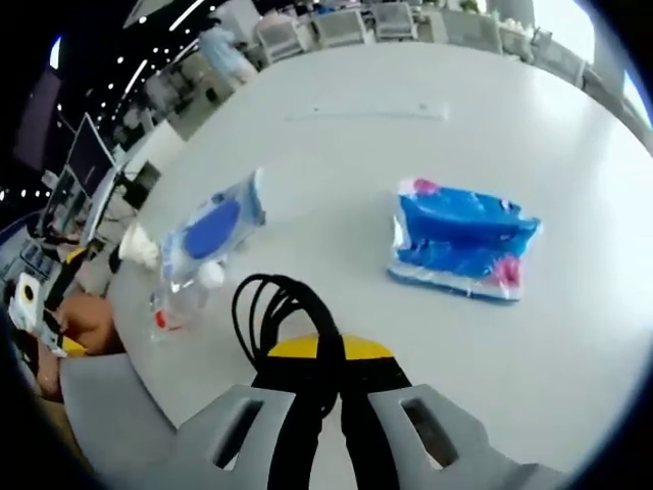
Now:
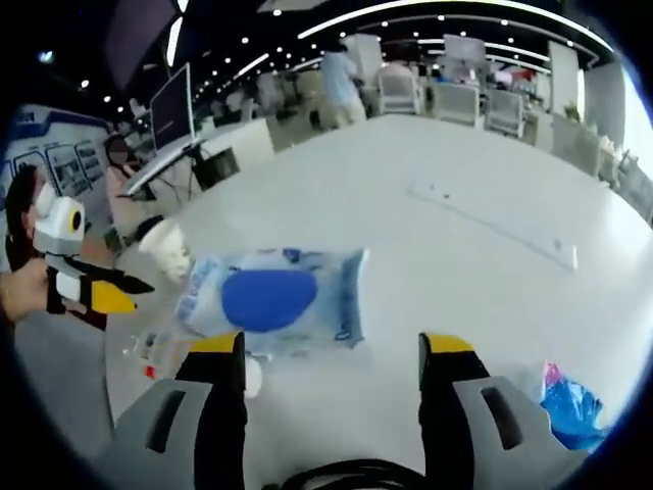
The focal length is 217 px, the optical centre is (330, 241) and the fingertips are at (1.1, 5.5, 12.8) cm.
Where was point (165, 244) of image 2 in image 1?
[135, 242]
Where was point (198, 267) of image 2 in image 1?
[164, 243]
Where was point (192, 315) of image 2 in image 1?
[172, 273]
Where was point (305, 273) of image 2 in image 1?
[230, 202]
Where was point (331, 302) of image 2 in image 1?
[247, 208]
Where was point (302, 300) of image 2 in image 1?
[232, 218]
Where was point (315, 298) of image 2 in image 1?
[239, 211]
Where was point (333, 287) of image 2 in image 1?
[246, 199]
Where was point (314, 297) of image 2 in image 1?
[238, 211]
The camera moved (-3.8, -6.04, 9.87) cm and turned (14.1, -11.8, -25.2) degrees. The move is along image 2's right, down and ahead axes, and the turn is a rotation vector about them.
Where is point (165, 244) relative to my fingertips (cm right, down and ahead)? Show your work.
In image 1: (135, 242)
Lens distortion: too large to triangulate
Estimated depth: about 20.6 cm
Right of the camera: about -19.8 cm
Down from the camera: about 0.4 cm
From the fingertips = (right, down, depth) - fingertips = (-19.8, 0.4, 20.6) - (1.1, 5.5, 12.8) = (-20.9, -5.1, 7.8) cm
Between the fingers? no
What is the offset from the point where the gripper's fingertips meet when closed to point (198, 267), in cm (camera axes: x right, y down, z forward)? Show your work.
In image 1: (164, 243)
Lens distortion: too large to triangulate
Estimated depth: about 23.4 cm
Right of the camera: about -16.5 cm
Down from the camera: about 3.3 cm
From the fingertips = (right, down, depth) - fingertips = (-16.5, 3.3, 23.4) - (1.1, 5.5, 12.8) = (-17.6, -2.2, 10.6) cm
Between the fingers? no
